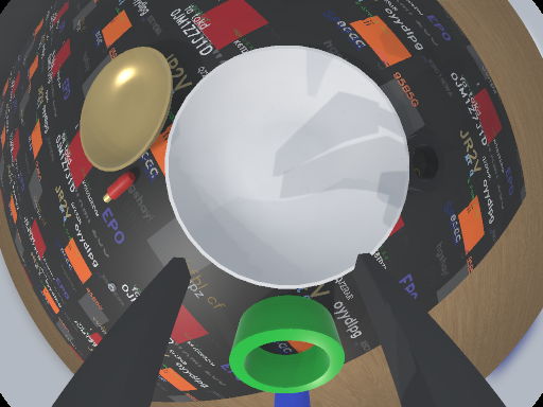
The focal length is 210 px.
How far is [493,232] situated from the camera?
16.1 cm

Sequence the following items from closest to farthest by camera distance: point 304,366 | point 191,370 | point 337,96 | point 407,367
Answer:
point 407,367, point 337,96, point 304,366, point 191,370

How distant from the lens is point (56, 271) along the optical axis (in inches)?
7.95

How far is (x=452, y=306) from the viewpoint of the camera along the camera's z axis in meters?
0.877

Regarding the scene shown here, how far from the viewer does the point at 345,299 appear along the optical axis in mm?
179

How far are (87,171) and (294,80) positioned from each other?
24.5 cm

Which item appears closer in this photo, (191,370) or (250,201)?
(250,201)

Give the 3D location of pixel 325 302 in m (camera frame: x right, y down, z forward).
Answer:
(0.052, 0.096, 0.180)

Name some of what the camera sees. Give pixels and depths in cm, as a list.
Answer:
- bowl (286, 166): 16.1 cm
- plug (119, 187): 15.9 cm

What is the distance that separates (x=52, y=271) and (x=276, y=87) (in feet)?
1.497

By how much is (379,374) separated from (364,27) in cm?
177.1

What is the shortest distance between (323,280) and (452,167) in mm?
180

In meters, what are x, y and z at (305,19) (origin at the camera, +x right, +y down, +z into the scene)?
(0.034, -0.180, 0.143)

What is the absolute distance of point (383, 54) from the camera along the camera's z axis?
14.4 centimetres

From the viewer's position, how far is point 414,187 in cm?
14.4

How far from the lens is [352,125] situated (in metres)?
0.145

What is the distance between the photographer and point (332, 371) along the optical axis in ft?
0.457

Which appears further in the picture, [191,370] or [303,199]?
[191,370]
